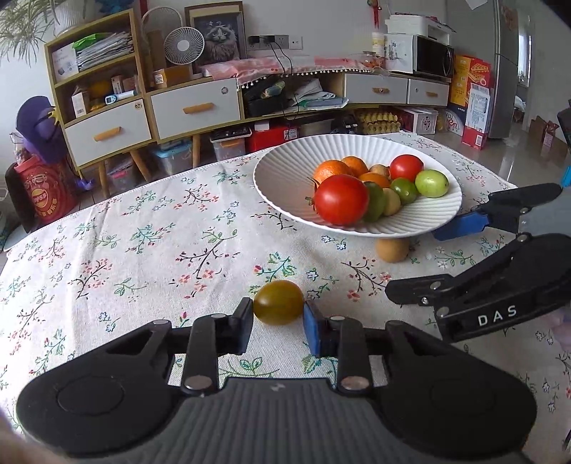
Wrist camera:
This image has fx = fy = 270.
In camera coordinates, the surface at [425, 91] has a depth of 130.7 cm.
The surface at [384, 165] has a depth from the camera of 27.0 cm.
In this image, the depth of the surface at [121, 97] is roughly 82.3 cm.
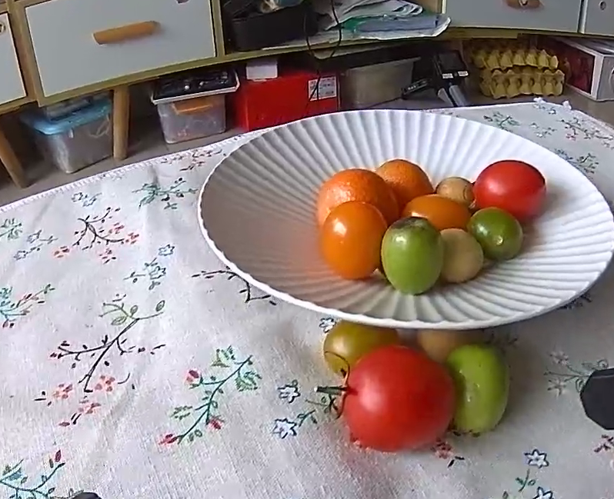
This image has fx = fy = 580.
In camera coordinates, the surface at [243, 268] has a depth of 23.9 cm.
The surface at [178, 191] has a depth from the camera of 36.2 cm.
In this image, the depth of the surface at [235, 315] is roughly 26.3 cm.
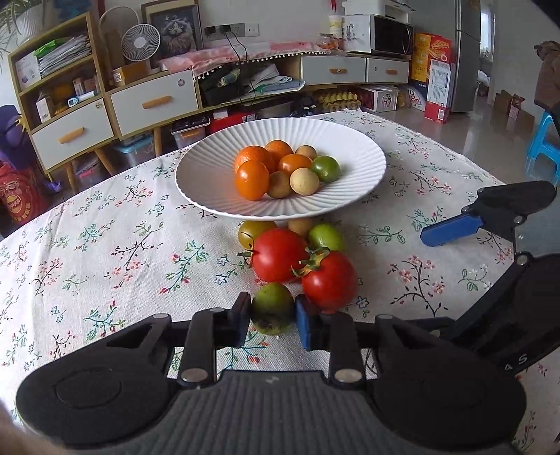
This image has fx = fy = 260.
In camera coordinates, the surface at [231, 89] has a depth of 103.1 cm.
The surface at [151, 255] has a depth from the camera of 21.3 cm.
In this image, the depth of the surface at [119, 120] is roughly 87.1 cm.
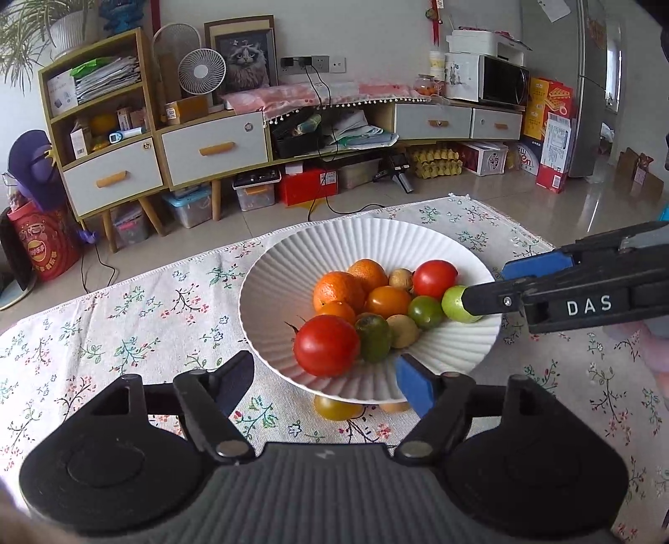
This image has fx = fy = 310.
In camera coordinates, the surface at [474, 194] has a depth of 130.9 cm.
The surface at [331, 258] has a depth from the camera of 30.6 cm.
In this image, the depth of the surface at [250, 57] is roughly 100.4 cm.
